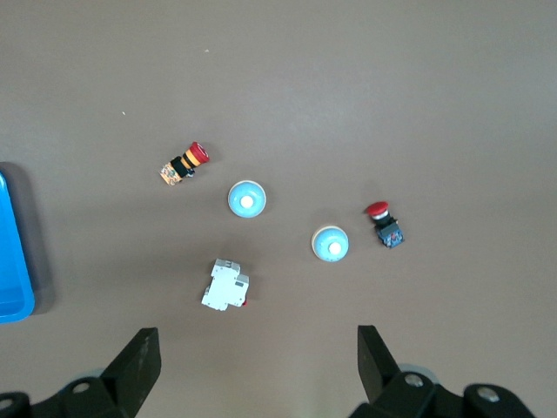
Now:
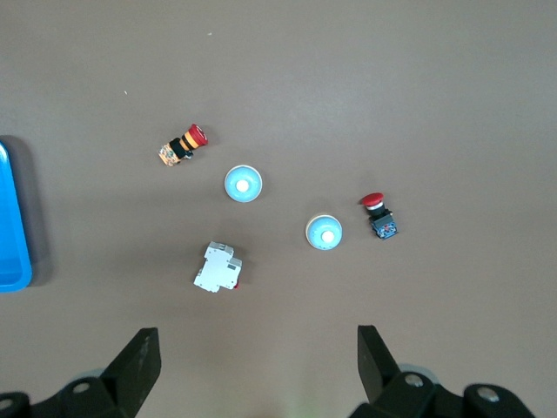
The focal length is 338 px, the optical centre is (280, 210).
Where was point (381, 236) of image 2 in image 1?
[388, 245]
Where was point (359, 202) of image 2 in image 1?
[364, 212]
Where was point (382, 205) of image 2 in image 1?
[387, 213]
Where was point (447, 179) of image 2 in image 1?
[451, 184]
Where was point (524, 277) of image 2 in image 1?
[531, 277]
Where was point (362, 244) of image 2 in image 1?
[369, 253]
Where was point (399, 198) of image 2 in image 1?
[403, 206]
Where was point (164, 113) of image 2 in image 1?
[163, 132]
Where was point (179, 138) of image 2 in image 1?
[180, 157]
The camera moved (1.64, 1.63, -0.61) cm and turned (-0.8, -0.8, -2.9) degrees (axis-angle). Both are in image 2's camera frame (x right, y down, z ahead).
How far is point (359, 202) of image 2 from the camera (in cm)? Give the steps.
In image 1: (364, 212)
Lens distortion: small
Corrected for the turn = (364, 212) rotated by (0.8, 0.8, 2.9) degrees = (369, 212)
Disparity in x = 369 - 359 = 10 px
Pixels from centre = 369 - 280 = 89 px
Depth = (focal length * move right - pixels from centre * move ahead) / disparity = (338 * 1.64 - 89 * (-0.61)) / 10 = (554.32 - (-54.29)) / 10 = 608.61 / 10 = 60.9 cm
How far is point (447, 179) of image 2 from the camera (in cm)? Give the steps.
In image 1: (451, 184)
Lens distortion: small
Corrected for the turn = (451, 184) rotated by (0.8, 0.8, 2.9) degrees = (458, 188)
Disparity in x = 458 - 447 = 11 px
Pixels from centre = 458 - 280 = 178 px
Depth = (focal length * move right - pixels from centre * move ahead) / disparity = (338 * 1.64 - 178 * (-0.61)) / 11 = (554.32 - (-108.58)) / 11 = 662.9 / 11 = 60.3 cm
